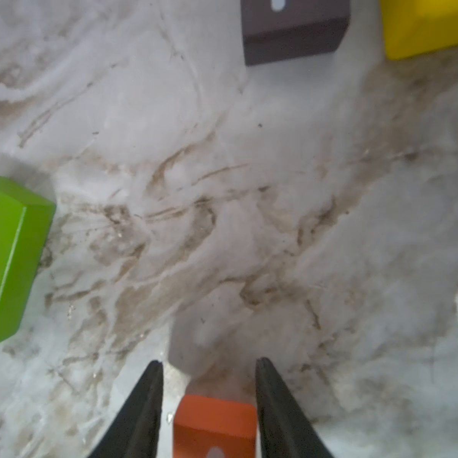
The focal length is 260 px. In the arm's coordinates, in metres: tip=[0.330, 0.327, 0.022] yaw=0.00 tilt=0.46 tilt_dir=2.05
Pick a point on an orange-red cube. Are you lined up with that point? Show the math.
Orange-red cube: at (214, 425)
Going straight down, the gripper lands at: (214, 366)
Gap right in the image ≈ 0.004 m
Gap up in the image ≈ -0.006 m
Image right, in the arm's axes = (cos(yaw), sin(yaw)) = (cos(0.00), sin(0.00)) = (1.000, 0.000)
Image up, in the arm's axes = (-sin(yaw), cos(yaw)) = (0.000, 1.000)
Move = gap right * image right + gap up * image up = 0.004 * (1.000, 0.000) + (-0.006) * (0.000, 1.000) = (0.004, -0.006) m
Target = tip + move = (0.330, 0.327) + (0.004, -0.006) = (0.334, 0.321) m
Distance to move = sqrt(0.004^2 + (-0.006)^2) = 0.007 m
Lined up (within 0.02 m)? 0.007 < 0.02, so yes
